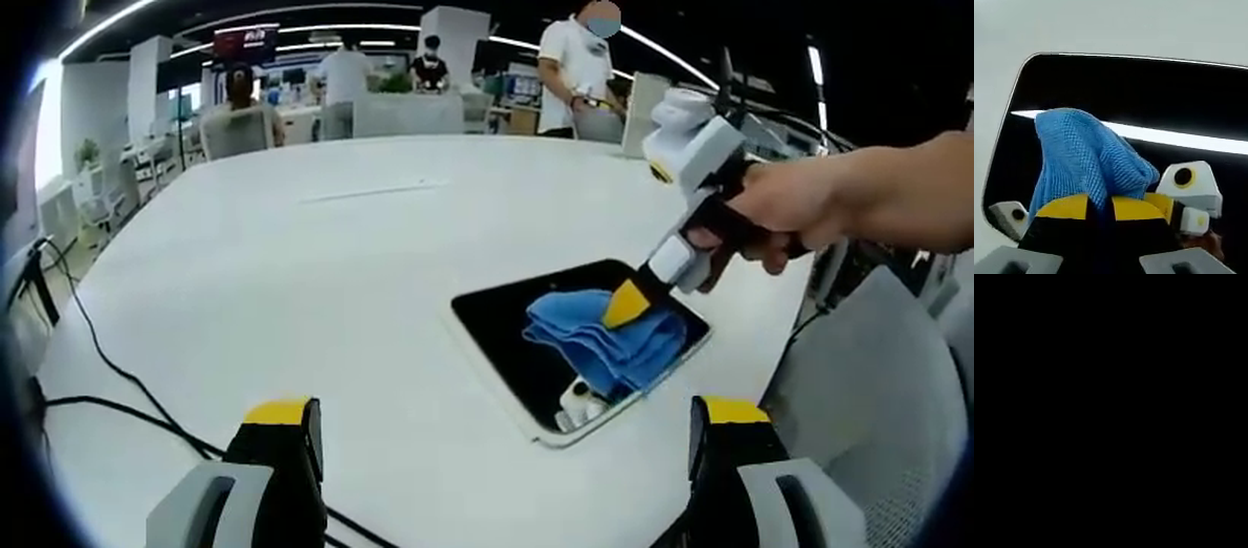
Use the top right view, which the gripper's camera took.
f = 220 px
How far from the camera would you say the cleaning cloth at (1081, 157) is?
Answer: approximately 11.5 centimeters
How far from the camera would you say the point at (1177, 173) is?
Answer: approximately 12.9 centimeters
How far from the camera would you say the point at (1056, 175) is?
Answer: approximately 12.1 centimeters
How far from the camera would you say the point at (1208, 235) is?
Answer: approximately 11.5 centimeters
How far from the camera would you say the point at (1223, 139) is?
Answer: approximately 12.3 centimeters
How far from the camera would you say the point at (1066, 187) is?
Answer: approximately 11.6 centimeters
